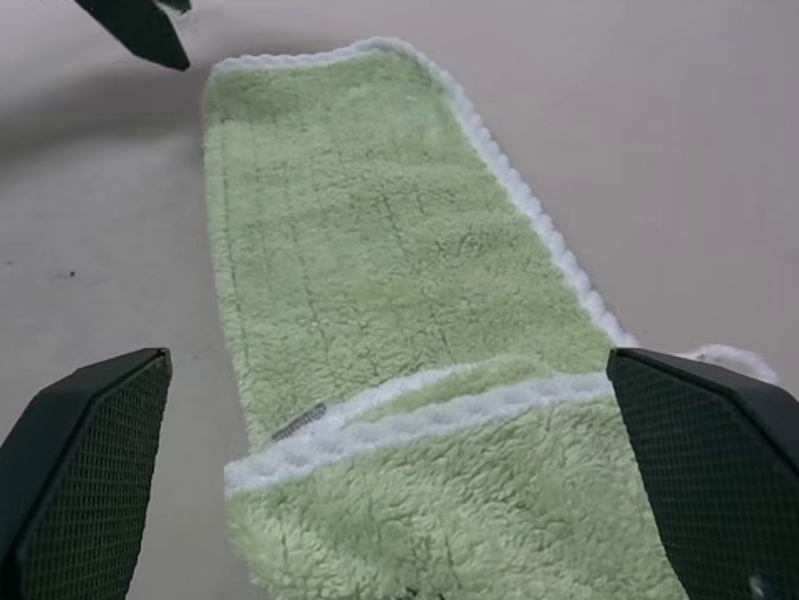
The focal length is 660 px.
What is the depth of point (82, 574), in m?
0.07
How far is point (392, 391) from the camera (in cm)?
17.5
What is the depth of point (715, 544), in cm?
7.5
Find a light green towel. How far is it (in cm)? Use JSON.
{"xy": [441, 524], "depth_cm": 13.5}
